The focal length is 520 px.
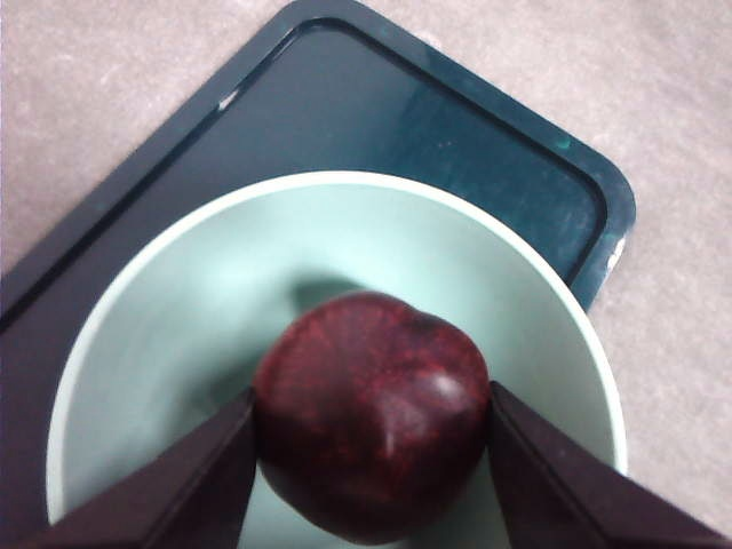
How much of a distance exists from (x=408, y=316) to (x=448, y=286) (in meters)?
0.04

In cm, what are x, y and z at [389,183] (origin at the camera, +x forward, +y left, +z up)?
(13.2, -0.4, 2.3)

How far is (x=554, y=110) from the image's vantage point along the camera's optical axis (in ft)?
0.72

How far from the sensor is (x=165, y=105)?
0.659ft

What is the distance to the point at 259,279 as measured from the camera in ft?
0.49

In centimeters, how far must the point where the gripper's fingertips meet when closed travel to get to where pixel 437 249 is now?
4.5

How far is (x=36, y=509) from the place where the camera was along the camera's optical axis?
14.9 centimetres

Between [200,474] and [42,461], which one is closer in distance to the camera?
[200,474]

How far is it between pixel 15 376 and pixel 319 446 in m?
0.11

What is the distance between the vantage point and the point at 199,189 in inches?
7.42

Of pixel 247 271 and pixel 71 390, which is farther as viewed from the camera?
pixel 247 271

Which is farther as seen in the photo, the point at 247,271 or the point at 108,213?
the point at 108,213

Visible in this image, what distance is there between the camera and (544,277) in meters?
0.13

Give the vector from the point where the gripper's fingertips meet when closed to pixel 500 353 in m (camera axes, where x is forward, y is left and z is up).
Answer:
(0.019, -0.034, 0.008)

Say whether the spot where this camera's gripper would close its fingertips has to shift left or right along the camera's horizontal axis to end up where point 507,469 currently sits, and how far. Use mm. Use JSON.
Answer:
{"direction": "right", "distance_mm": 25}

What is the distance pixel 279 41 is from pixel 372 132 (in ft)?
0.18

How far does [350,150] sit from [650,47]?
15.2 cm

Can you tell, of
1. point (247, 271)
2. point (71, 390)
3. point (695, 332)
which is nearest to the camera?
point (71, 390)

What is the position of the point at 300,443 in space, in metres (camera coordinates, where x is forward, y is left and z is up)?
(0.105, 0.015, -0.034)

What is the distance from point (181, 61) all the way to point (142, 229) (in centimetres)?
7.5

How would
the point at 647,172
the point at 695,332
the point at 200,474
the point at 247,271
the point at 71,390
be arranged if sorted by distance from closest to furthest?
the point at 200,474 → the point at 71,390 → the point at 247,271 → the point at 695,332 → the point at 647,172

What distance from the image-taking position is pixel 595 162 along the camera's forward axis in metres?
0.20

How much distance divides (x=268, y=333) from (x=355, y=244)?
4.1 cm

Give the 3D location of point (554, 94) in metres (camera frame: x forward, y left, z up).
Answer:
(0.224, -0.077, 0.078)

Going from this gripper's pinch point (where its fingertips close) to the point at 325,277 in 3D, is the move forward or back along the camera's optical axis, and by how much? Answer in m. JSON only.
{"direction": "forward", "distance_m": 0.036}

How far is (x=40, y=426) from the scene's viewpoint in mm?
156

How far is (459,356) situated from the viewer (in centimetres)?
11.0
